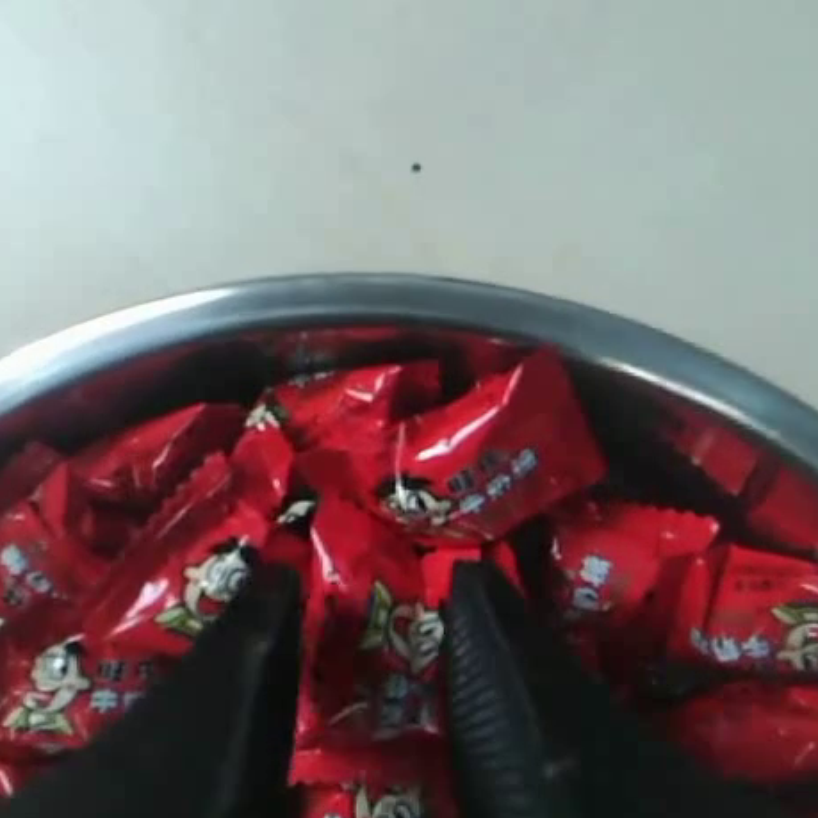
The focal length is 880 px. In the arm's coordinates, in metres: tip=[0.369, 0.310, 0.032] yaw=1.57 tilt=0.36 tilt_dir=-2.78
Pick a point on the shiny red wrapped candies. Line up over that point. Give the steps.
Shiny red wrapped candies: pixel (398, 635)
Spot straight below the gripper: (383, 601)
Offset right in the image ≈ 0.003 m
Offset up in the image ≈ -0.005 m
Image right, in the arm's axes = (cos(yaw), sin(yaw)) = (cos(1.57), sin(1.57)) = (0.001, 1.000)
Image up, in the arm's axes = (-sin(yaw), cos(yaw)) = (-1.000, 0.001)
Move = offset right × image right + offset up × image up = 0.003 × (0.001, 1.000) + (-0.005) × (-1.000, 0.001) = (0.005, 0.003) m
Goal = tip + move = (0.369, 0.310) + (0.005, 0.003) = (0.374, 0.313) m
Distance to move = √(0.005² + 0.003²) = 0.006 m
Lined up before moving (within 0.02 m)? 0.006 < 0.02, so yes
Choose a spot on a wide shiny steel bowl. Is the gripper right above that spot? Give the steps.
Wide shiny steel bowl: pixel (346, 298)
Spot straight below the gripper: (383, 601)
Offset right in the image ≈ -0.007 m
Offset up in the image ≈ 0.046 m
Image right, in the arm's axes = (cos(yaw), sin(yaw)) = (cos(1.57), sin(1.57)) = (0.001, 1.000)
Image up, in the arm's axes = (-sin(yaw), cos(yaw)) = (-1.000, 0.001)
Move = offset right × image right + offset up × image up = -0.007 × (0.001, 1.000) + 0.046 × (-1.000, 0.001) = (-0.046, -0.007) m
Goal = tip + move = (0.369, 0.310) + (-0.046, -0.007) = (0.323, 0.303) m
Distance to move = √((-0.046)² + (-0.007)²) = 0.047 m
Lined up (within 0.02 m)? 0.047 ≥ 0.02, so no
